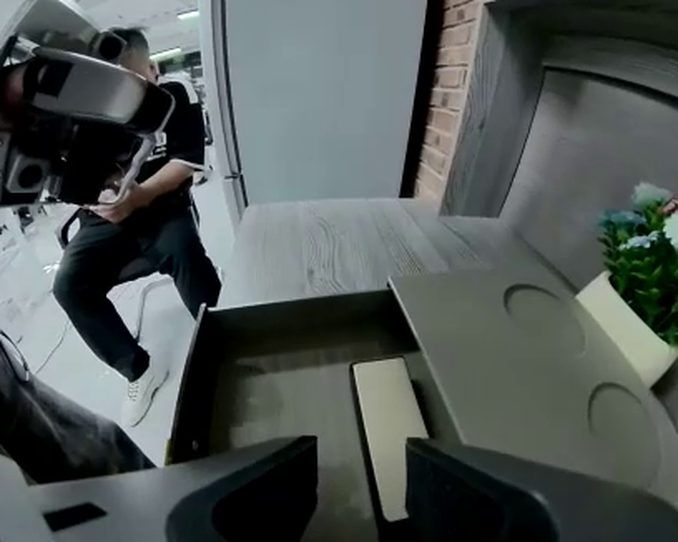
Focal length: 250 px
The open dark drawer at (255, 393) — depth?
163 millimeters
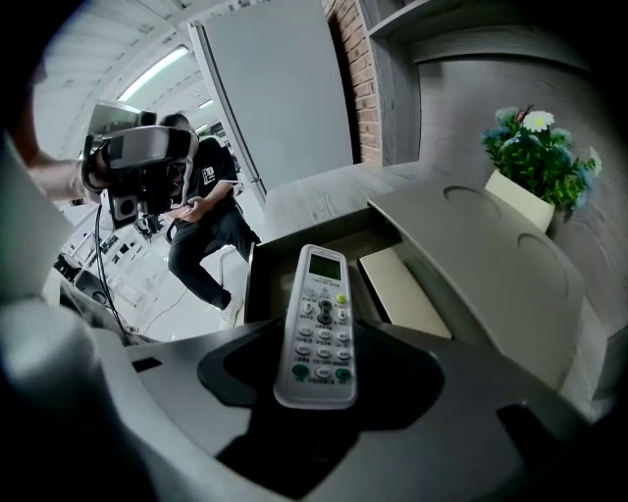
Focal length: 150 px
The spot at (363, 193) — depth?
274 millimeters
